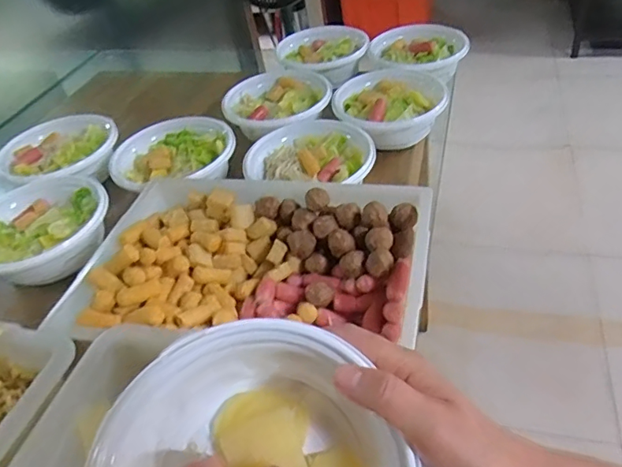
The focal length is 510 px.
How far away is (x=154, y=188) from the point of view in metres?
0.613

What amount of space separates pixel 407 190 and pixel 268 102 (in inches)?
14.02

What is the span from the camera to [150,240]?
0.554m

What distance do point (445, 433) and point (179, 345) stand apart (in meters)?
0.152

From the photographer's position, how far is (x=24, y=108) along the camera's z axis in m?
1.075

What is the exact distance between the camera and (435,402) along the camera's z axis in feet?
0.869

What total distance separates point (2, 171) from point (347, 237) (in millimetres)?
527

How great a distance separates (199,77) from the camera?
3.243 feet

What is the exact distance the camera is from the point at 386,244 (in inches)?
19.79

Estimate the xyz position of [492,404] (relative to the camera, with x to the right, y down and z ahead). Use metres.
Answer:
(0.445, 0.419, 1.211)

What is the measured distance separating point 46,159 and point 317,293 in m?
0.498

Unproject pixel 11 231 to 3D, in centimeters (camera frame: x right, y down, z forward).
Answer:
(-37.2, -0.2, 66.2)

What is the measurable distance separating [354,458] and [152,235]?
0.342m

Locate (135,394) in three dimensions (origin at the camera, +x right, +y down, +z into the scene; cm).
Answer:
(-9.6, 8.8, 28.5)

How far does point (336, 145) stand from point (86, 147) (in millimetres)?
367

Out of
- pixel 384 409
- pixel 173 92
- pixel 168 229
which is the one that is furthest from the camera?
pixel 173 92

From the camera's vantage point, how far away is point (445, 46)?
2.711 feet

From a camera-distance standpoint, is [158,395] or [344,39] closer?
[158,395]

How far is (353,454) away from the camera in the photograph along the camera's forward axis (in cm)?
31.2

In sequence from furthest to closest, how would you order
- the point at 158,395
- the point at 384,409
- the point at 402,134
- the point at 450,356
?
the point at 450,356 → the point at 402,134 → the point at 158,395 → the point at 384,409

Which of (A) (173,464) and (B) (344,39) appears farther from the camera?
(B) (344,39)

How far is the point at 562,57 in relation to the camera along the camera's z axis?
1.879 m
